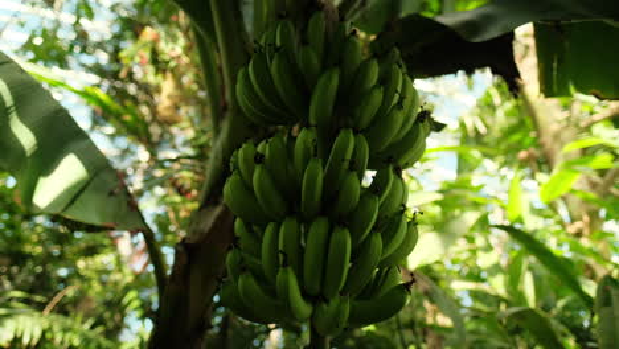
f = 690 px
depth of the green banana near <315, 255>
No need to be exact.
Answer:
1.3 metres
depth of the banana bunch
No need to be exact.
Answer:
1.4 metres
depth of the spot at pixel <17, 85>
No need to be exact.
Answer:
1.7 metres
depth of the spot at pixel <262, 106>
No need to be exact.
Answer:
1.6 metres
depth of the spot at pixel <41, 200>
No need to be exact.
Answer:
1.5 metres
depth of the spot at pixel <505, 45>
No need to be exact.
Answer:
1.7 metres
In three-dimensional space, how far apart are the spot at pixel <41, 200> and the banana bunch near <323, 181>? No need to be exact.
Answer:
0.6 metres
